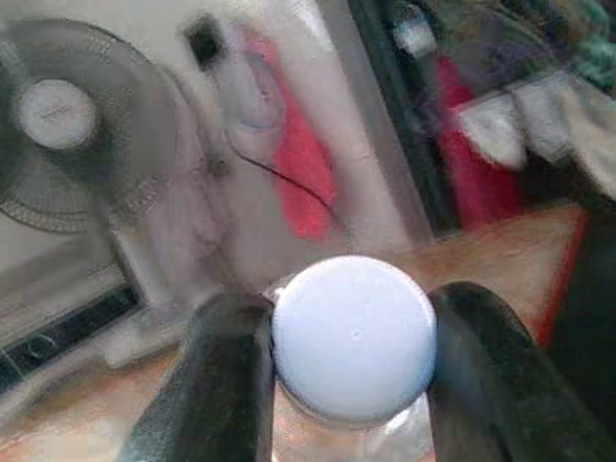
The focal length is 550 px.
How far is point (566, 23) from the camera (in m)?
0.772
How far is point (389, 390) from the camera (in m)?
0.085
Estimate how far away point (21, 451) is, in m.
0.742
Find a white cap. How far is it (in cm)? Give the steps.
Position in the image: (355, 341)
Opposite edges: (354, 256), (354, 423)
Size in the image = 423 - 256 = 167 px
Real size ≈ 2.7 cm
Distance from the camera = focal length × real size / size in the image = 550 × 2.7 / 167 = 8.9 cm
